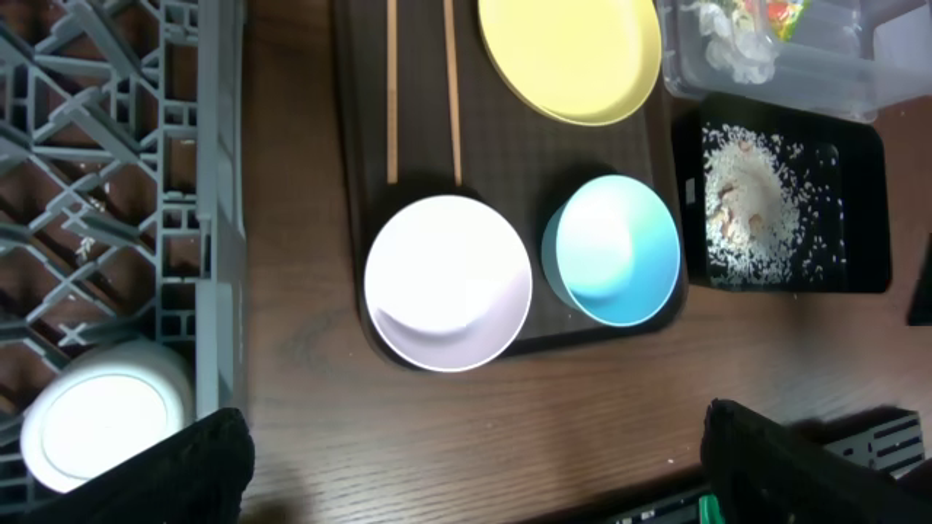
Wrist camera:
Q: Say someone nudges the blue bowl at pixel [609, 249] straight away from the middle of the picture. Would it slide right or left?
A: right
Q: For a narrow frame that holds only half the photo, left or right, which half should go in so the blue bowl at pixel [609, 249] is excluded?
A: left
